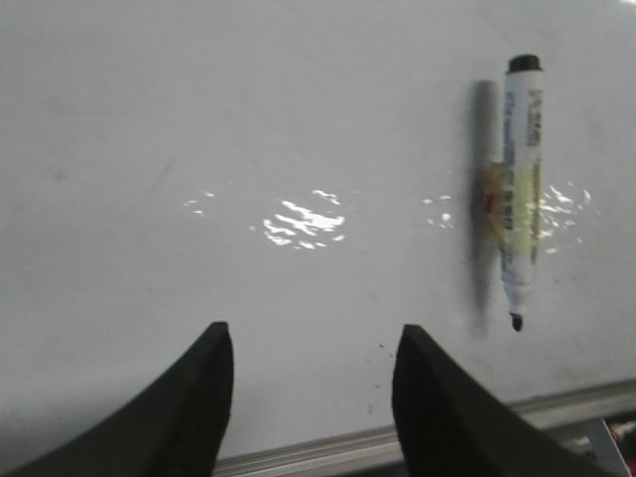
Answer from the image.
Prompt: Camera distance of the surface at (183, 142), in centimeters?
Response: 19.6

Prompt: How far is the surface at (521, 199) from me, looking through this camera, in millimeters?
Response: 228

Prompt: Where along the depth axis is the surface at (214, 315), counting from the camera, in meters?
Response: 0.209

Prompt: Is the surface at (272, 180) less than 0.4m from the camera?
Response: Yes

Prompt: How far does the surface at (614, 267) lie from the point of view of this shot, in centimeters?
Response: 28.3

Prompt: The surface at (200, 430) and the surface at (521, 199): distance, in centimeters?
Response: 18.7

